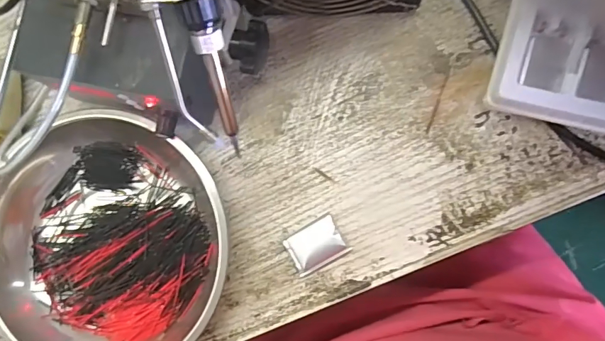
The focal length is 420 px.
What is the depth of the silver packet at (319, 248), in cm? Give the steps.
Edge pixels: (291, 259), (340, 232)
Real size ≈ 4.0 cm
Size in the image = √((340 − 291)² + (259 − 232)²) = 56 px
Depth = focal length × real size / size in the image = 420 × 4.0 / 56 = 30.0 cm
